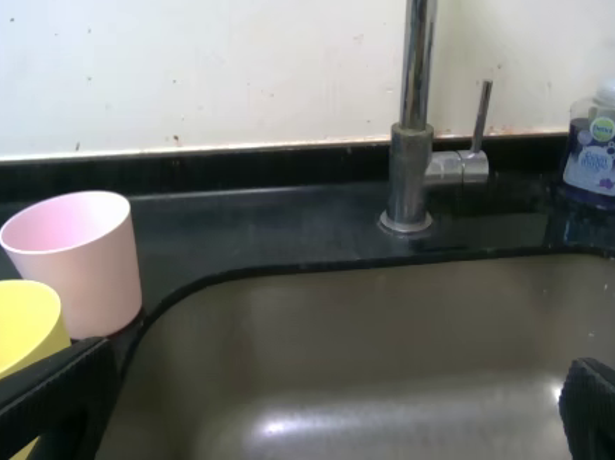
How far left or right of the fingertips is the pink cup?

Measured left/right from the fingertips, the pink cup sits 16.3cm to the left.

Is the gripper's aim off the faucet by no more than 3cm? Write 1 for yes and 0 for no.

0

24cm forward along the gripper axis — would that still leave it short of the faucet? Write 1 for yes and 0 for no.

1

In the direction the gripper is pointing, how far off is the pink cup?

The pink cup lies ahead of the gripper tips, along the gripper axis, by 15.7cm.

